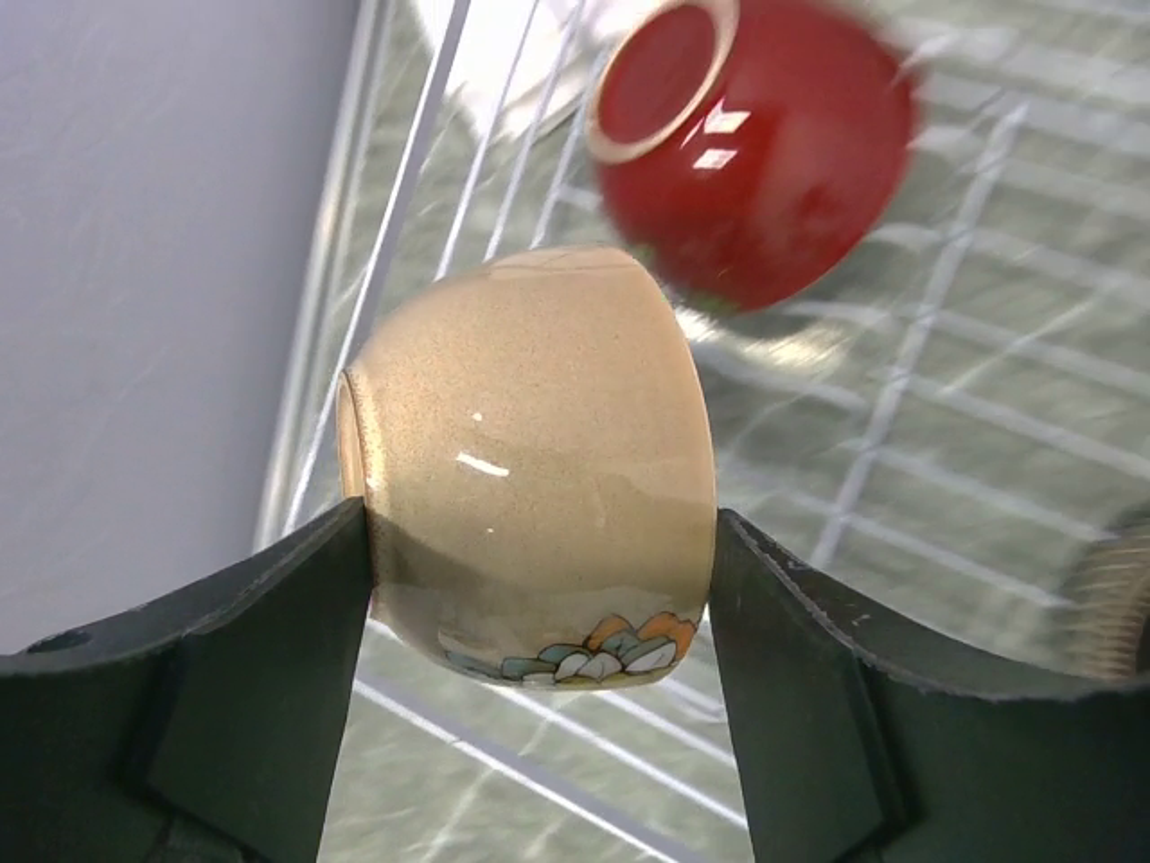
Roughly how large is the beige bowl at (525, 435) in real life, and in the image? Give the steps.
Actual size ≈ 9.5 cm
Edge pixels: (501, 260), (554, 685)
Apparent size = √((554 - 501)² + (685 - 260)²) = 428 px
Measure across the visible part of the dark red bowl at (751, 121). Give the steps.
Actual size ≈ 10.2 cm
Edge pixels: (634, 33), (860, 239)
Apparent size = √((860 - 634)² + (239 - 33)²) = 306 px
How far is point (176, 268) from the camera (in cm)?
35.3
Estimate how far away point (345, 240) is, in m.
0.391
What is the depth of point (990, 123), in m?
0.289
